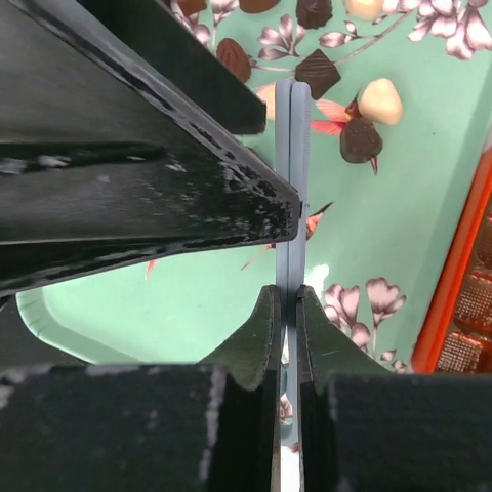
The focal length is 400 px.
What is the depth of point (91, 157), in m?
0.08
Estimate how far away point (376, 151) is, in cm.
28.9
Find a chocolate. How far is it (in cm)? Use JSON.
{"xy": [315, 71], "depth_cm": 29.7}
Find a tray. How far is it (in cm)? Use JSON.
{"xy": [378, 243], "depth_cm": 29.4}
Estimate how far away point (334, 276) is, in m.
0.30
